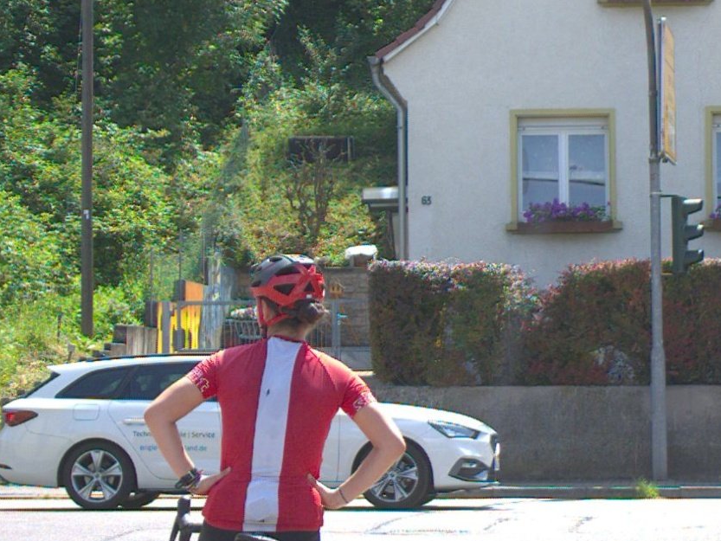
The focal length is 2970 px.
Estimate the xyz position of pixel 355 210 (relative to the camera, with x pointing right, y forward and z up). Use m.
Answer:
(-0.11, 57.66, 1.14)

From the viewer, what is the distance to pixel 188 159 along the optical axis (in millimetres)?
57411

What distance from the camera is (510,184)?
3911 cm

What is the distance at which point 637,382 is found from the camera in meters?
33.9

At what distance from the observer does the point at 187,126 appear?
191ft

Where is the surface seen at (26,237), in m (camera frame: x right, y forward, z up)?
(-4.72, 41.93, 0.46)

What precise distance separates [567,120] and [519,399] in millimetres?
6529

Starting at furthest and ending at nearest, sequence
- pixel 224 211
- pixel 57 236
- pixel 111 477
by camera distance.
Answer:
pixel 224 211 → pixel 57 236 → pixel 111 477

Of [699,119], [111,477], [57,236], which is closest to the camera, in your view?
[111,477]

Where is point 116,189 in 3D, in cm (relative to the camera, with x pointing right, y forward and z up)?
(-353, 4297, 117)

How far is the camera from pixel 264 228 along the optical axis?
54495 millimetres

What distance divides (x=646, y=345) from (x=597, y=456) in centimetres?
138

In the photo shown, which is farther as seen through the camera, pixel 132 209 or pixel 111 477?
pixel 132 209

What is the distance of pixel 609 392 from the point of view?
33.6m

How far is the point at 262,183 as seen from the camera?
189 ft

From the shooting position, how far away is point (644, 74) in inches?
1536

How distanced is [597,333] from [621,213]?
5.44m

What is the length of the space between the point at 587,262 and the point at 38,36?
22.0 meters

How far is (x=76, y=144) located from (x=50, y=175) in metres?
0.85

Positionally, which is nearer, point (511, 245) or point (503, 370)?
point (503, 370)

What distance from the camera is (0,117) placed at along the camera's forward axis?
5822 centimetres

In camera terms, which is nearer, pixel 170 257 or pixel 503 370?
pixel 503 370

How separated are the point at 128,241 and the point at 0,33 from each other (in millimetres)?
7369
